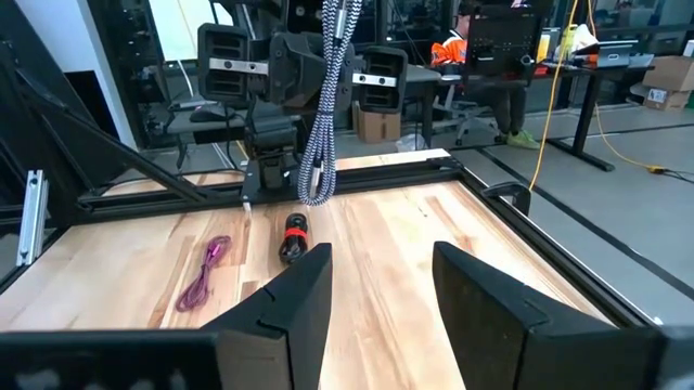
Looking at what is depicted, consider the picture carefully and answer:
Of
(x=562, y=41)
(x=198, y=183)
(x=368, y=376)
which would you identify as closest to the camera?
(x=368, y=376)

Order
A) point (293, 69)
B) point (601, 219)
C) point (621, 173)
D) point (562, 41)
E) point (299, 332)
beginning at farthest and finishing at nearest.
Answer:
point (621, 173) > point (562, 41) > point (601, 219) > point (293, 69) > point (299, 332)

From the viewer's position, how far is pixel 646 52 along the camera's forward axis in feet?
7.901

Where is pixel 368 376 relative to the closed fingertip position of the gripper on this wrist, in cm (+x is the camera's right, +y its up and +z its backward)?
(0.3, -15.6, -22.4)

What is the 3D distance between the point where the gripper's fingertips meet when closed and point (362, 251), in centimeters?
40.1

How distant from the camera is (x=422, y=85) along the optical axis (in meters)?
1.010

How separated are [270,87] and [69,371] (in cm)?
27.6

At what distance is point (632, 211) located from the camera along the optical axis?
2.107m

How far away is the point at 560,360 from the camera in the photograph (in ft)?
0.166

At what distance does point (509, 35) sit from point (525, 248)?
1.972m

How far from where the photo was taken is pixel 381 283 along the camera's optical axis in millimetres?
446

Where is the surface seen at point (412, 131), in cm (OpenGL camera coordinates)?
(55.9, 59.7, -334.6)

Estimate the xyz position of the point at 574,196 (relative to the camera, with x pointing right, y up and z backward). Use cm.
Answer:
(146.4, -1.6, -231.5)

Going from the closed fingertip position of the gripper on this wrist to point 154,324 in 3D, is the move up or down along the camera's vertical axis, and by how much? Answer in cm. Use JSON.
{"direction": "down", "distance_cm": 13.1}

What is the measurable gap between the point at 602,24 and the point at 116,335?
4827 mm

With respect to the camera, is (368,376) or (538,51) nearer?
(368,376)

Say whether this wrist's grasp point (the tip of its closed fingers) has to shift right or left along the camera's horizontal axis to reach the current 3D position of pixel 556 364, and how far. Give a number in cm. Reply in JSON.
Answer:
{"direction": "right", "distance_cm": 1.9}

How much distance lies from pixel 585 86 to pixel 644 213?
2.014m

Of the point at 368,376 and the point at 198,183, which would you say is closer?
the point at 368,376

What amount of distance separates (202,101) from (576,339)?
45.96 inches

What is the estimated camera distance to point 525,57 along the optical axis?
2.118 m

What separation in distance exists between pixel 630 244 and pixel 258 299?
2324 mm

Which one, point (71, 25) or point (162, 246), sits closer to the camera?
point (162, 246)

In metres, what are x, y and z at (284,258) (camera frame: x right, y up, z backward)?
(-0.095, -0.088, -0.479)

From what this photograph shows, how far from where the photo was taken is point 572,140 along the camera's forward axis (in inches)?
122.92

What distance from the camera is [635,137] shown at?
3.182 metres

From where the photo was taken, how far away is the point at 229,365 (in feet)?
0.121
